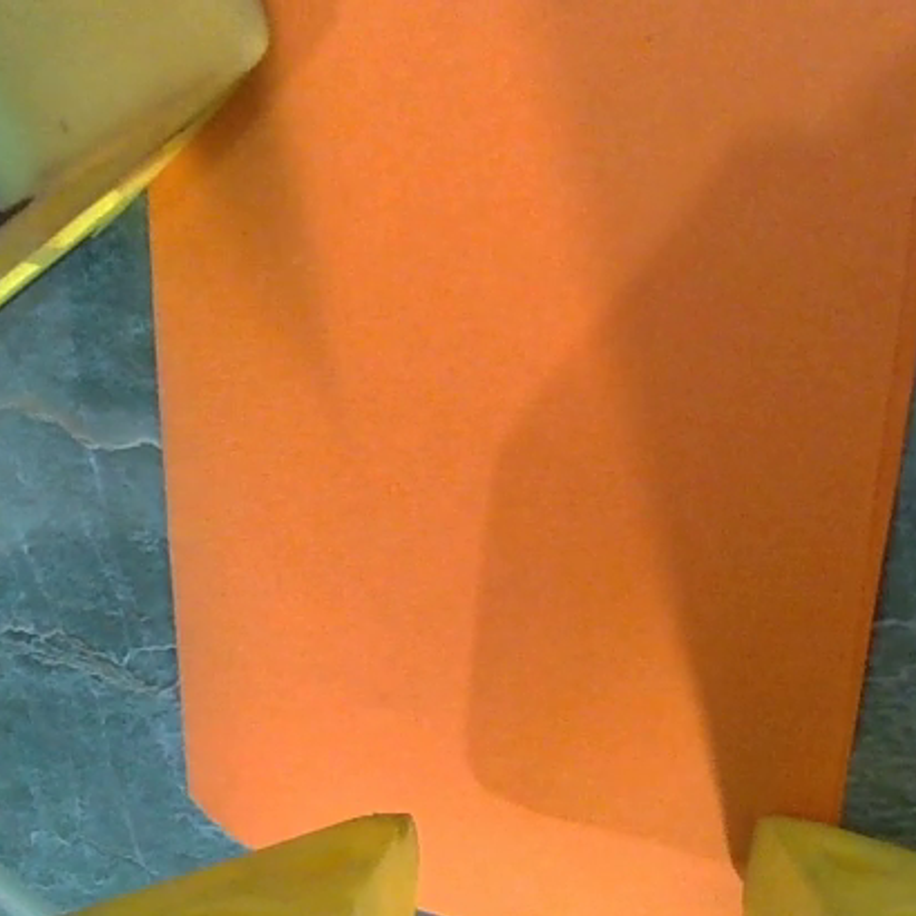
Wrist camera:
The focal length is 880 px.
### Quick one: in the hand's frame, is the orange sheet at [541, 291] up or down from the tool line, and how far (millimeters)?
up: 55

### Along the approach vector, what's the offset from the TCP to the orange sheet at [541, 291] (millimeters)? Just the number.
22

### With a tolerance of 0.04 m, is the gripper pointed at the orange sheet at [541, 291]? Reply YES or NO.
NO

